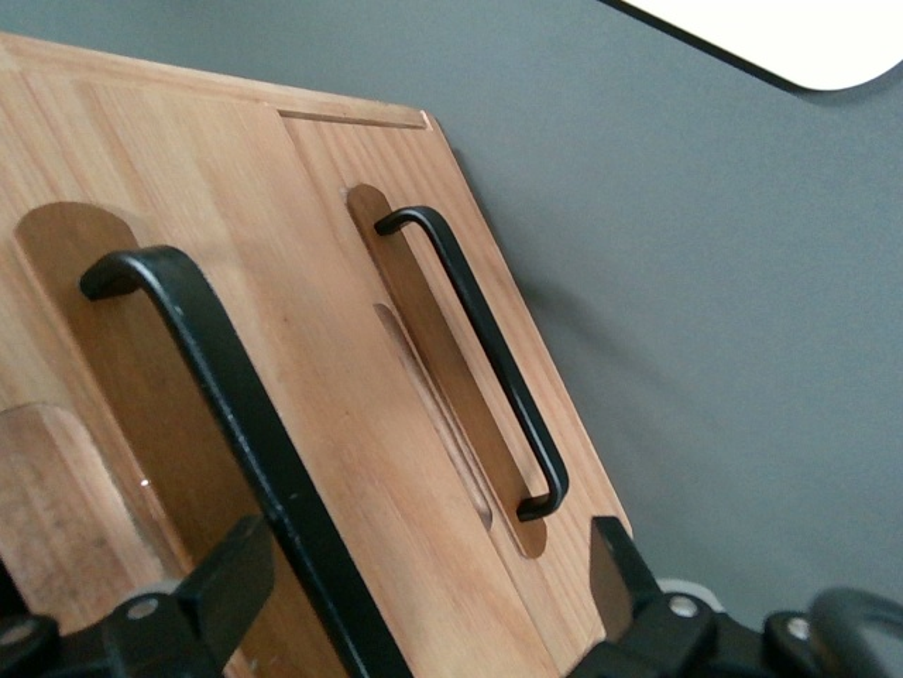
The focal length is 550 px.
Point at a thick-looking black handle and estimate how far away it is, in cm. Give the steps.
Location: (189, 307)
Opposite edges: (121, 251), (398, 648)
Apparent size = √((398 − 121)² + (648 − 251)²) = 484 px
Physical size ≈ 12.1 cm
Depth = focal length × physical size / apparent size = 550 × 12.1 / 484 = 13.8 cm
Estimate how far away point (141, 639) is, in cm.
8.7
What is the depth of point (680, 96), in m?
0.304
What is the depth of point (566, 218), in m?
0.354
